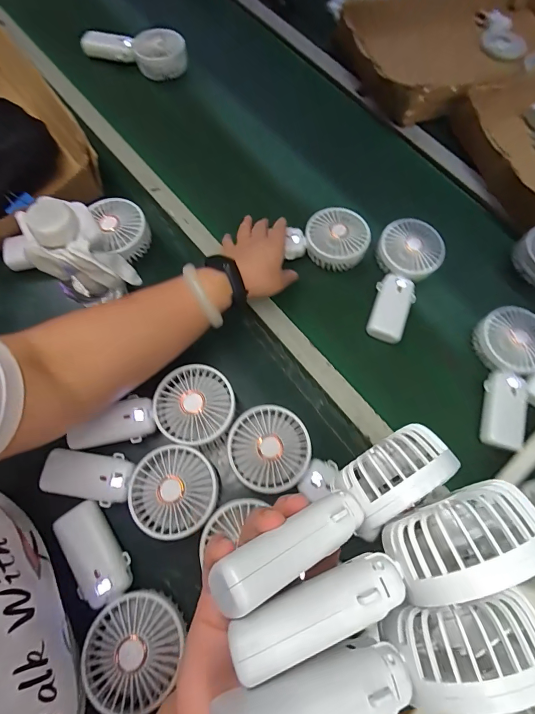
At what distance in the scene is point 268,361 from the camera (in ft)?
1.50

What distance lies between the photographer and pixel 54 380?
0.32 meters

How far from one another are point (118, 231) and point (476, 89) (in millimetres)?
625

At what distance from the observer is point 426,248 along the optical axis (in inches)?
19.81

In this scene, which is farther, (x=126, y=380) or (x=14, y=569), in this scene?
(x=126, y=380)

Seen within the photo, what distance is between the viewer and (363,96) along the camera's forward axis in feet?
2.18

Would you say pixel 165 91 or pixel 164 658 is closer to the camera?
pixel 164 658

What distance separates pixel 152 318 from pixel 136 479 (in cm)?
16.4

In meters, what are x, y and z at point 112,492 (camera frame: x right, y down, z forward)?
(-0.160, 0.140, 0.373)

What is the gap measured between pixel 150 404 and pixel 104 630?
0.21m

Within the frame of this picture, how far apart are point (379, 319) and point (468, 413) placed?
0.571ft

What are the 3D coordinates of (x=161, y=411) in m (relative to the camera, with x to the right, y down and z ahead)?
(-0.115, 0.059, 0.391)

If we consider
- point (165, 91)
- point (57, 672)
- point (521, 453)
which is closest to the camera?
point (57, 672)

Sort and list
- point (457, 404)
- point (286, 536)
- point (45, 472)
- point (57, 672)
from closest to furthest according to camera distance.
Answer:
point (286, 536) → point (57, 672) → point (45, 472) → point (457, 404)

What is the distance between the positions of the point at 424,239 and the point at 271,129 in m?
0.47

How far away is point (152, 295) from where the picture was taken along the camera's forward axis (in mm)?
368

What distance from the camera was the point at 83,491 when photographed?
37.2 centimetres

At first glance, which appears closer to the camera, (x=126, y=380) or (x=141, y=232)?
(x=126, y=380)

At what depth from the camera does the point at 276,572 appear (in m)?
0.19

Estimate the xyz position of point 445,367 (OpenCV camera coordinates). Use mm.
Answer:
(243, 15, 492)

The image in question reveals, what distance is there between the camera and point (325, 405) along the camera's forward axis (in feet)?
1.46

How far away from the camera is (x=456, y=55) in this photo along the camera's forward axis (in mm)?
835

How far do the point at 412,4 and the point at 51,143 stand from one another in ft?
2.44
